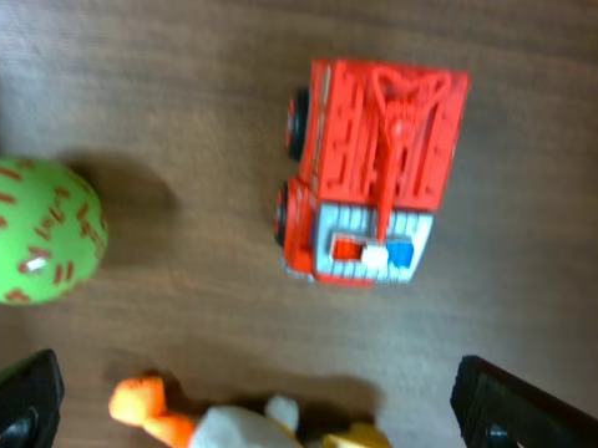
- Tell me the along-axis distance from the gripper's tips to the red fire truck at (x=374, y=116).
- 6.2 cm
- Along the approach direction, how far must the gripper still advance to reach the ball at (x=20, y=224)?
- 6.5 cm
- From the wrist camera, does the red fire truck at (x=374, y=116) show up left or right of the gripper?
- right
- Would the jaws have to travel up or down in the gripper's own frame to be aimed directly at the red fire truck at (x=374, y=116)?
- up
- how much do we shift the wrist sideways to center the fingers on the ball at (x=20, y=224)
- left: 9.2 cm
